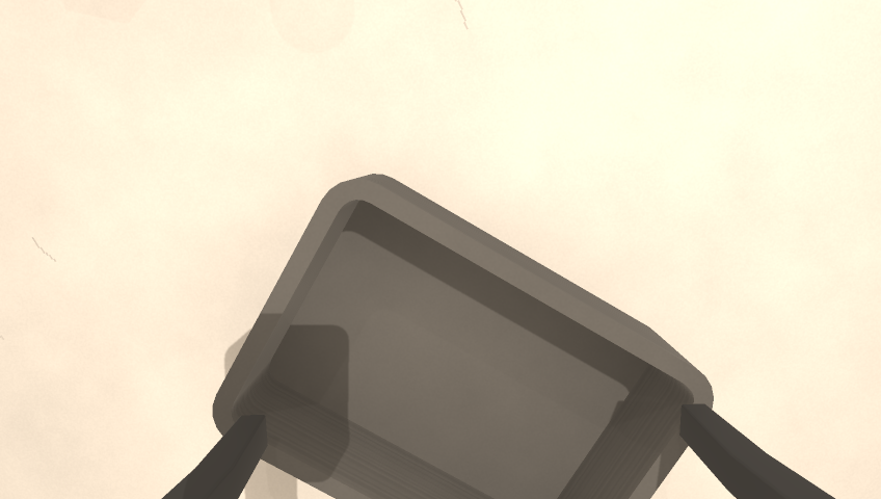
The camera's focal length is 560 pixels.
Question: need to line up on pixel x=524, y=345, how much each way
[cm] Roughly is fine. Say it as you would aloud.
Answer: right by two centimetres, up by one centimetre

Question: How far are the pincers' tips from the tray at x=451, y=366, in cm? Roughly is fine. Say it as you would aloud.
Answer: four centimetres

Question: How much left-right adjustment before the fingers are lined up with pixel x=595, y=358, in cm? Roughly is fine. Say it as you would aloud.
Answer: right by four centimetres

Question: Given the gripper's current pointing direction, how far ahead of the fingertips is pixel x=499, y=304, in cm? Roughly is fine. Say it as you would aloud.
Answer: four centimetres

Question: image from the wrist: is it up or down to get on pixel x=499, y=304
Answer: up

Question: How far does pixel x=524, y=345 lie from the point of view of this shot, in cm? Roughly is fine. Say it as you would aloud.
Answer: eighteen centimetres

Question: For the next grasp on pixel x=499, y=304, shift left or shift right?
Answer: right

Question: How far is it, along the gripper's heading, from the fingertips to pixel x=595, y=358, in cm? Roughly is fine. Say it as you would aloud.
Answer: three centimetres

